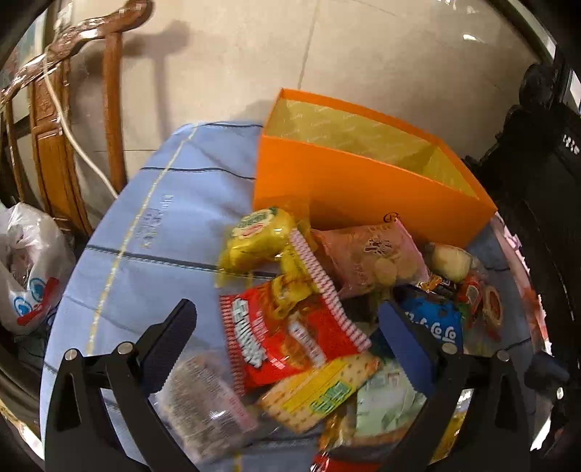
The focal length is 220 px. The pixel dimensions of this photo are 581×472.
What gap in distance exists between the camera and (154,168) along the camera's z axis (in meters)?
0.305

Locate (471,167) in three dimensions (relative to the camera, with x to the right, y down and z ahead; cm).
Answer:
(40.3, -15.7, 34.4)

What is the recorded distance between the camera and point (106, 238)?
0.695 feet

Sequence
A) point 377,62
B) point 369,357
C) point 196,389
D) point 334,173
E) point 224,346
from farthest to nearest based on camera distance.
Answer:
1. point 377,62
2. point 334,173
3. point 224,346
4. point 369,357
5. point 196,389

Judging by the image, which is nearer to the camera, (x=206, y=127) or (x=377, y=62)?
(x=377, y=62)

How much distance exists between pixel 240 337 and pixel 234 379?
0.043 metres

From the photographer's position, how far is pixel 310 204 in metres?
0.234

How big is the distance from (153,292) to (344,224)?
221 mm

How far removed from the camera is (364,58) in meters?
0.293

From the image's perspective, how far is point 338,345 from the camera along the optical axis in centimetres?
11.5

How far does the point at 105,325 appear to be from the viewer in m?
0.153

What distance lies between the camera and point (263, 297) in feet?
0.521

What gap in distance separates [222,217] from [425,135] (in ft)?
1.315

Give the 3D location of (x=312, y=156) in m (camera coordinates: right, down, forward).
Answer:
(0.023, -0.075, 0.190)

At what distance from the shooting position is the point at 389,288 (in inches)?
7.46

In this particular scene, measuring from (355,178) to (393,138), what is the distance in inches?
9.77

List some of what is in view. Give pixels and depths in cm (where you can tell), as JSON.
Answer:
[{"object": "white plastic bag", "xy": [28, 268]}, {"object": "blue cloth", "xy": [152, 203], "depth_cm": 25.9}, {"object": "yellow cracker pack", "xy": [320, 391], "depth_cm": 13.0}, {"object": "open orange box", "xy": [363, 181], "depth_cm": 20.6}, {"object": "red snack packet", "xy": [286, 333], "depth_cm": 13.2}, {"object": "wooden chair", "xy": [112, 115]}]

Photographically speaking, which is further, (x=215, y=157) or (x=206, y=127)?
(x=206, y=127)
